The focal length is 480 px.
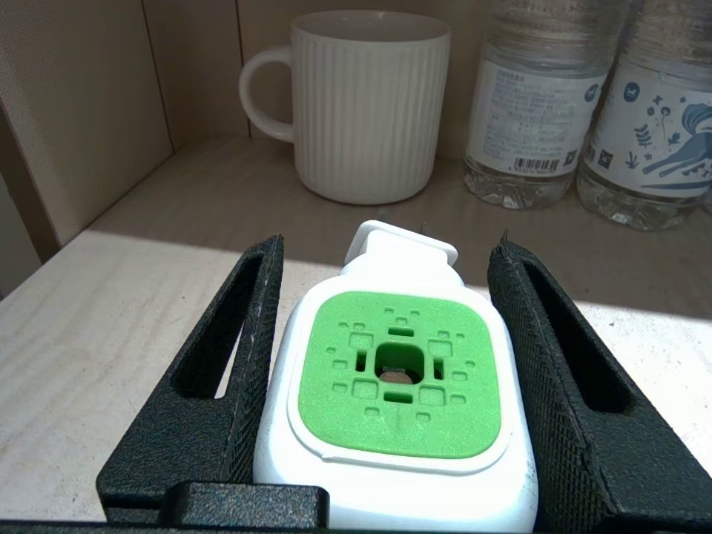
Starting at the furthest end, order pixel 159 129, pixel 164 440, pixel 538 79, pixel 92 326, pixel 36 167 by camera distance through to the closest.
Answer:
pixel 159 129, pixel 538 79, pixel 36 167, pixel 92 326, pixel 164 440

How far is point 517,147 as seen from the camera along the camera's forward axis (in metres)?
0.271

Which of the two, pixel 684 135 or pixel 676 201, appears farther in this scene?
pixel 676 201

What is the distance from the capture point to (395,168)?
284mm

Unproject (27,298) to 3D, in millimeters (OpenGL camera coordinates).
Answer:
(-151, -15, -218)

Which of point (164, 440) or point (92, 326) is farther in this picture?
point (92, 326)

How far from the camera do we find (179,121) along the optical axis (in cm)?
34.9

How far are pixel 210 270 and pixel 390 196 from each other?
0.117 m

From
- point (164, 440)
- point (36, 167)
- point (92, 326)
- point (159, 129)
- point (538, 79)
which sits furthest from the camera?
point (159, 129)

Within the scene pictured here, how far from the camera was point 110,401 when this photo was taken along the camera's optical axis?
0.573ft

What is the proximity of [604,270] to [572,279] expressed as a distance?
2.1cm

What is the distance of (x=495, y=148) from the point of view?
27.8 cm

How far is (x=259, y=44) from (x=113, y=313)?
0.216 m

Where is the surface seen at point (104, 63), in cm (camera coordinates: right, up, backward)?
(-13.9, 11.2, -26.3)

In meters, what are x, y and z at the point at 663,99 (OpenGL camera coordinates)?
(0.151, 0.082, -0.240)

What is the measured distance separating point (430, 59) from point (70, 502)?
0.807ft

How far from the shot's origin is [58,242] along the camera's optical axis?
24.9 centimetres

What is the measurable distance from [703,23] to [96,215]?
12.57 inches

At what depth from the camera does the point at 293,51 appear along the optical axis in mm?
267

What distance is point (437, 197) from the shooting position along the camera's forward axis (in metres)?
0.307

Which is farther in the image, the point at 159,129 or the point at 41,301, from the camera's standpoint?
the point at 159,129

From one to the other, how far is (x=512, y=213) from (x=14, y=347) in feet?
0.865

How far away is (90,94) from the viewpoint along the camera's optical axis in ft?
0.838
